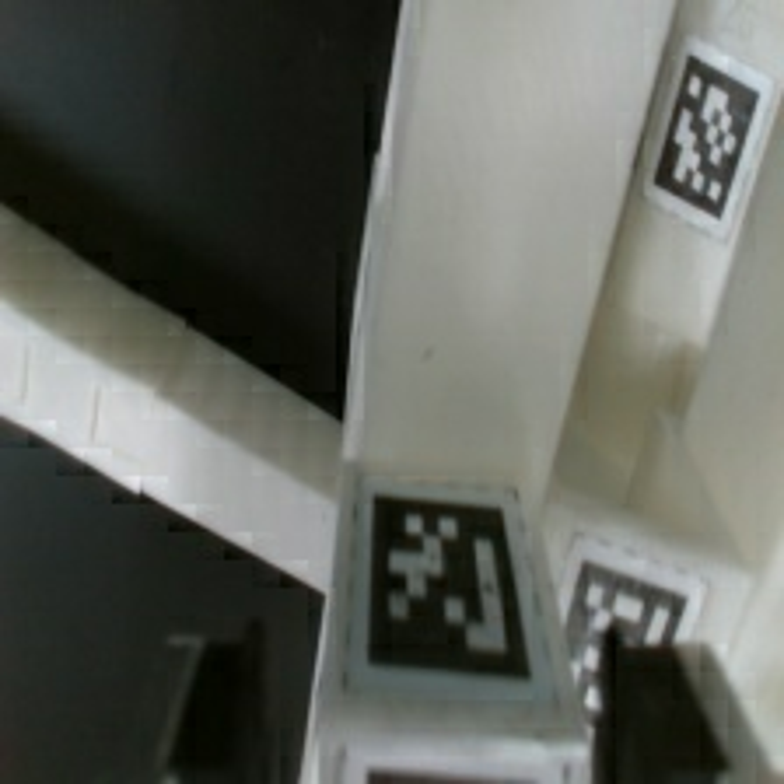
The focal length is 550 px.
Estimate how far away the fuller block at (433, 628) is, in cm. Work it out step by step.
True size ≈ 3.1 cm
Endpoints: (327, 628), (558, 628)
Apparent size = 558 − 327 = 231 px
Distance = focal length × true size ÷ apparent size = 550 × 3.1 ÷ 231 = 7.4 cm
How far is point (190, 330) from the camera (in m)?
0.19
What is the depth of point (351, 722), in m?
0.07
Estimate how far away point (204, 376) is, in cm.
17.8
